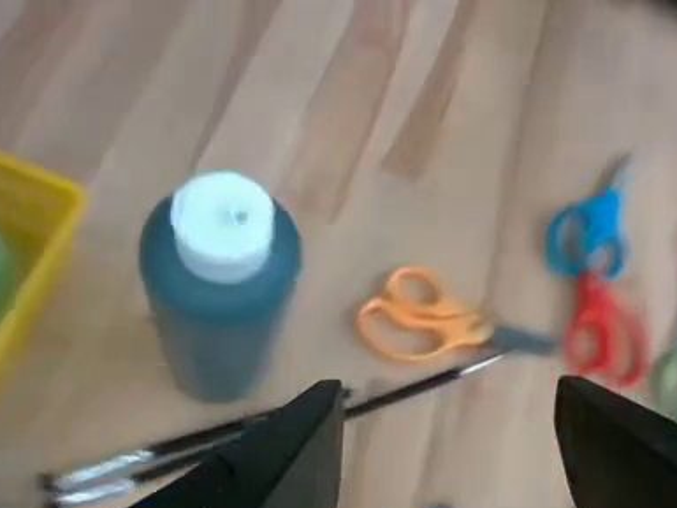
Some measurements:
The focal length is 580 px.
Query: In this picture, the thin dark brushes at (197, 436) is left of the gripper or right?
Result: Relative to my fingers, the thin dark brushes at (197, 436) is on my left.
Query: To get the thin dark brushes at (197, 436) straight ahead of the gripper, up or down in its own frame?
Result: For pointing at the thin dark brushes at (197, 436), the required vertical shift in the gripper frame is down.
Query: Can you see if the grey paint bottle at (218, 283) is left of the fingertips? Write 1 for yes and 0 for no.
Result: 1
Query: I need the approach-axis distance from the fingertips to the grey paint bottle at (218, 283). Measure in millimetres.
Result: Along the gripper's pointing direction, the grey paint bottle at (218, 283) lies ahead of the fingertips by 64mm.
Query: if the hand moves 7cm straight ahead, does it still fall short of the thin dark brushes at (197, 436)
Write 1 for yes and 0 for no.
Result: 1
